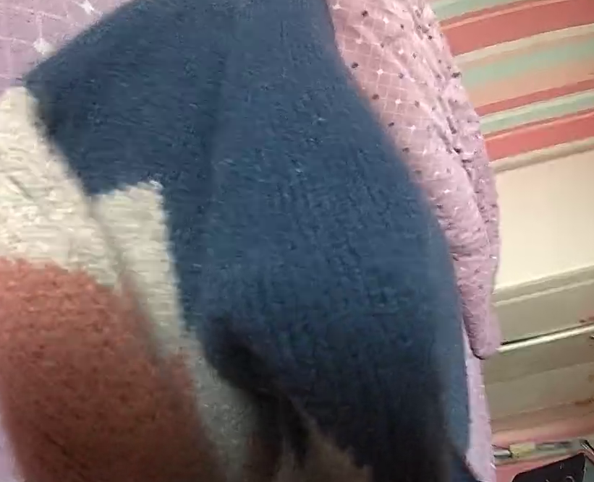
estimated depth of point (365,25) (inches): 19.7
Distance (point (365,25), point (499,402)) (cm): 223.2
